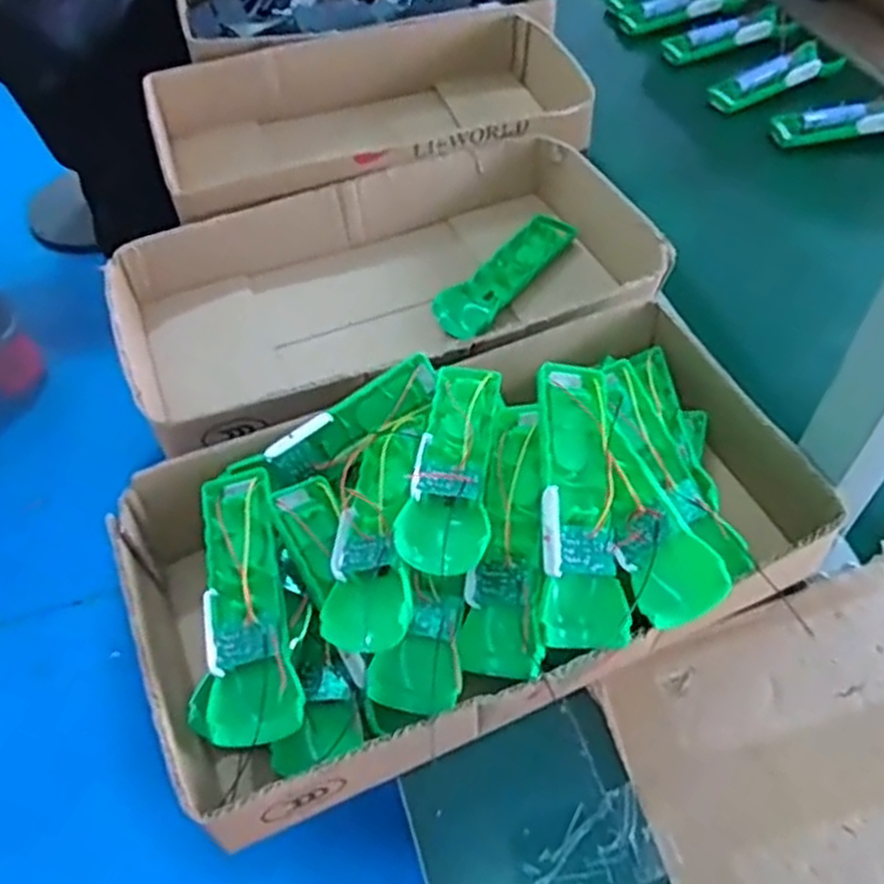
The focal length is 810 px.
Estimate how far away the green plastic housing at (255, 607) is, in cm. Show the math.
Edges: (248, 470), (248, 747)
True size ≈ 16.2 cm
Size in pixels = 747 - 470 = 277 px
Depth = focal length * true size / size in pixels = 810 * 16.2 / 277 = 47.4 cm
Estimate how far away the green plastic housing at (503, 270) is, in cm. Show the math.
Edges: (441, 328), (570, 225)
True size ≈ 14.7 cm
Size in pixels = sqrt((570 - 441)^2 + (328 - 225)^2) = 165 px
Depth = focal length * true size / size in pixels = 810 * 14.7 / 165 = 72.2 cm
